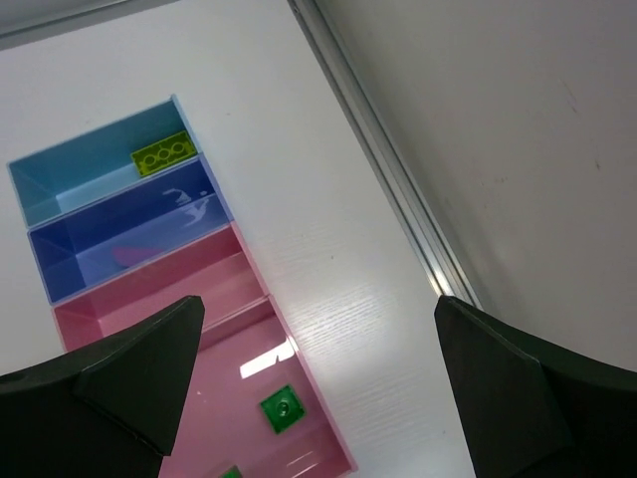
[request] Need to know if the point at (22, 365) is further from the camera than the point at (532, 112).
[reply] Yes
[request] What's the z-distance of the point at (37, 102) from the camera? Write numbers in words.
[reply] Forty-six centimetres
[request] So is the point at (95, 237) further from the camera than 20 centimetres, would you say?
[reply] Yes
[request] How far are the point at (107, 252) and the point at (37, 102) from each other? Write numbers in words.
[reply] Twenty-two centimetres
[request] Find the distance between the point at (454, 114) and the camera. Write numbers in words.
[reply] Thirty-six centimetres
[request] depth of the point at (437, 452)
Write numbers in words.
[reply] Thirty-six centimetres
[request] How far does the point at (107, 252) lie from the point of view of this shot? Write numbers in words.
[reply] Forty centimetres
